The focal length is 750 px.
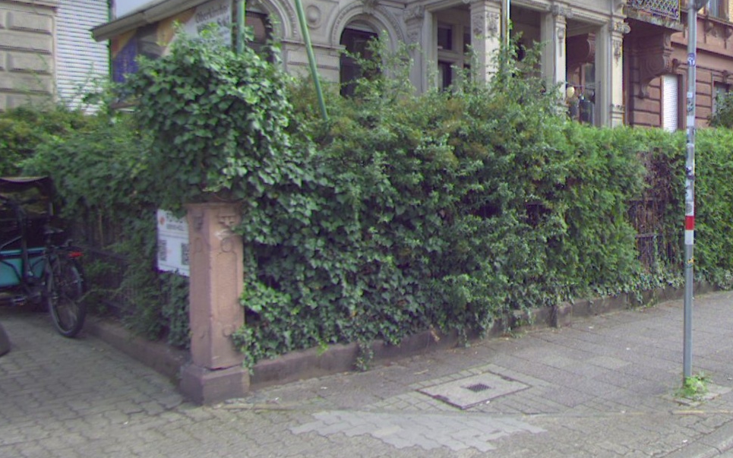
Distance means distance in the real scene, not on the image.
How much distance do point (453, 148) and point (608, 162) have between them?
7.57 ft

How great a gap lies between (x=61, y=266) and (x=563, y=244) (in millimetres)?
4523

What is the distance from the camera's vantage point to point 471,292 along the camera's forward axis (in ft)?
19.9

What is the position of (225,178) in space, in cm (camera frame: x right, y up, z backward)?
(-87, 32, -498)

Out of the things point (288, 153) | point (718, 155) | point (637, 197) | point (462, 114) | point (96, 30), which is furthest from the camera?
point (718, 155)

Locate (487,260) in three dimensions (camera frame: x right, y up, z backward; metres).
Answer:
(1.08, -0.27, -6.63)

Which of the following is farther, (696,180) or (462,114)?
(696,180)

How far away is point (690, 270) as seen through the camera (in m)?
8.87

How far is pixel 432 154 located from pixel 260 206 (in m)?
1.46

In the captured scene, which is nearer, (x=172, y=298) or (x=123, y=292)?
(x=172, y=298)

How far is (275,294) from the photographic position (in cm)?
543

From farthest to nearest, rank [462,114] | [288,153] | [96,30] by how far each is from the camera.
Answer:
[96,30] → [462,114] → [288,153]

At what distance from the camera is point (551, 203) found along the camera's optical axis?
722 cm

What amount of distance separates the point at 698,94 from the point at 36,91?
16436mm

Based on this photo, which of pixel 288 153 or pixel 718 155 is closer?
pixel 288 153

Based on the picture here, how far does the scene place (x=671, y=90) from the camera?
19201 millimetres

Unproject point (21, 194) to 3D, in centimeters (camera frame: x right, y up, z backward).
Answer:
(-333, 34, -806)

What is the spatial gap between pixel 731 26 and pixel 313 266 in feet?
63.8

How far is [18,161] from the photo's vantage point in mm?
8234

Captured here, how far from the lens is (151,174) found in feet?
16.5

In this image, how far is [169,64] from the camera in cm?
486

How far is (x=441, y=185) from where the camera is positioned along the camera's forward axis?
628cm

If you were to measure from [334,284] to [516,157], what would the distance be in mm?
2113
